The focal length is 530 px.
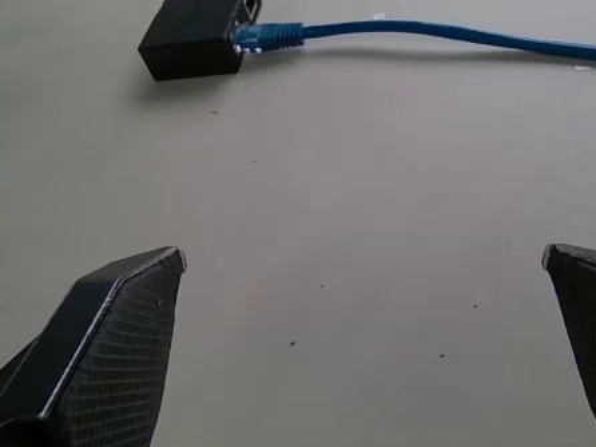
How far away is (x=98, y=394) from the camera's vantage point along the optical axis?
0.07 m

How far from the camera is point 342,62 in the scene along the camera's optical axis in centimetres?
22.3

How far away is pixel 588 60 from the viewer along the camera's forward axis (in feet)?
0.61

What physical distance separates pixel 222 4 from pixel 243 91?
0.05m

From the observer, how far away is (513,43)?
0.20 metres

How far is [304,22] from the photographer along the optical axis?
0.822 ft

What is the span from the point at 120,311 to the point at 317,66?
0.574 feet

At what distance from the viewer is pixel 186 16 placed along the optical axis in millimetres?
253

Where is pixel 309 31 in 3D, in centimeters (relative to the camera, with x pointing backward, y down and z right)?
(-23.6, -8.5, 0.5)

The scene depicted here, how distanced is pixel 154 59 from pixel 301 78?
75 mm

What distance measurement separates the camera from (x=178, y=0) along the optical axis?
0.26 m

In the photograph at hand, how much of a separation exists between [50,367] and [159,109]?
0.19m

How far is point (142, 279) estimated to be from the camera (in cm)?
8.2

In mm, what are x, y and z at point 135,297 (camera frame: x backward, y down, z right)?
(-79, 11, -24)

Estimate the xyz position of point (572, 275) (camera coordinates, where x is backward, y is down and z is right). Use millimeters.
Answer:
(-89, 9, 48)

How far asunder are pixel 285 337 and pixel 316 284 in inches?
0.76

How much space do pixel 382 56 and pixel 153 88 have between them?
0.359 feet

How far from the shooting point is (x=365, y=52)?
0.22m
